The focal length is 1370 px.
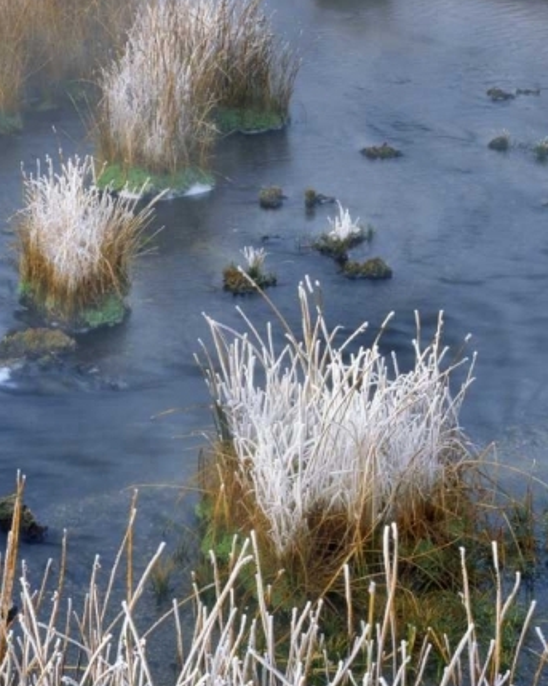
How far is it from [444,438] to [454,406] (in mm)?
143

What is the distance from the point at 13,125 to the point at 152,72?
1.55 m

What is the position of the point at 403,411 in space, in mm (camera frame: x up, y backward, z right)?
(-260, -5179, 490)

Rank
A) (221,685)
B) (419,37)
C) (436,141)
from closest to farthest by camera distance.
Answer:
(221,685), (436,141), (419,37)

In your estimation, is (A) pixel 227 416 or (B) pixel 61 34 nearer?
(A) pixel 227 416

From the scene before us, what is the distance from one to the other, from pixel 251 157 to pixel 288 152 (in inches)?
11.7

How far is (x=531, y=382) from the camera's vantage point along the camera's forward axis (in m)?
7.15

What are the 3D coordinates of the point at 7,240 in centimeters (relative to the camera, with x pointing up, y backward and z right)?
(66, -879, -172)

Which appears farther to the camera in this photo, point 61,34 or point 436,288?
point 61,34

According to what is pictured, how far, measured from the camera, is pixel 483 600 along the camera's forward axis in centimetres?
520

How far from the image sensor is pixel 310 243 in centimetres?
883

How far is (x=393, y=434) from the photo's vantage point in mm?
5236

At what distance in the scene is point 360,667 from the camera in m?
4.67

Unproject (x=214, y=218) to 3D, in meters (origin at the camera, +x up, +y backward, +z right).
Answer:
(0.85, -9.34, -0.41)

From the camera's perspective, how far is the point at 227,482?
5.65 m

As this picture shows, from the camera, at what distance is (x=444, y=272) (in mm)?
8502

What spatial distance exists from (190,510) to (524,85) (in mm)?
7257

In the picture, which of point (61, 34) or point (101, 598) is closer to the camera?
point (101, 598)

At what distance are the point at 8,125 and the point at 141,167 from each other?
155 cm

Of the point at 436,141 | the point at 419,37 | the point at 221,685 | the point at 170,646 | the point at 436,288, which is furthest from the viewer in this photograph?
the point at 419,37

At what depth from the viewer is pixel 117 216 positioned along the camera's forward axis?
799cm

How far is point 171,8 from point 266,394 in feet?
19.4

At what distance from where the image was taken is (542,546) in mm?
5529
